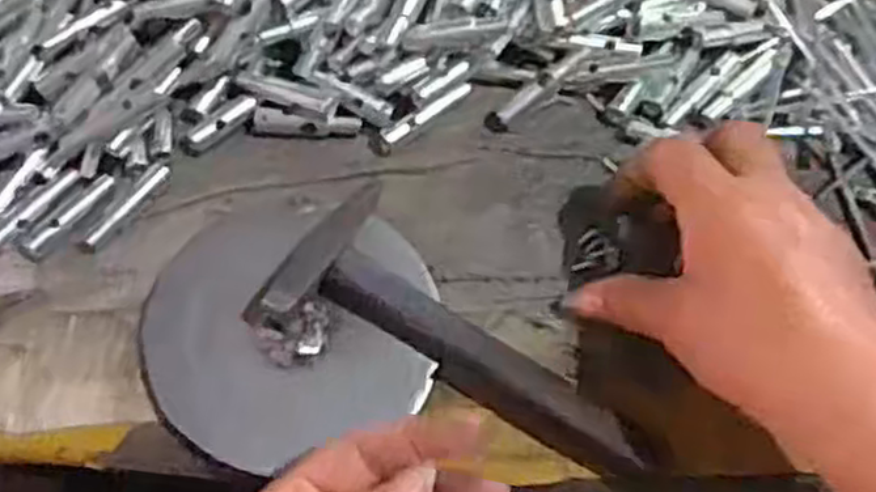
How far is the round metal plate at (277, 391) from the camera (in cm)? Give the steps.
Edge pixels: (138, 362), (429, 362)
Physical size across the line of sight ~ 12.8 cm
Size in the image = 429 - 138 = 291 px
Focal length ~ 940 px
Distance = focal length * physical size / size in the image = 940 * 12.8 / 291 = 41.3 cm
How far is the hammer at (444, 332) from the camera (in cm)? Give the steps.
Edge pixels: (340, 203), (636, 481)
Physical size across the line of sight ~ 17.0 cm
Size in the image = sqrt((636 - 340)**2 + (481 - 203)**2) = 406 px
Distance = focal length * physical size / size in the image = 940 * 17.0 / 406 = 39.4 cm
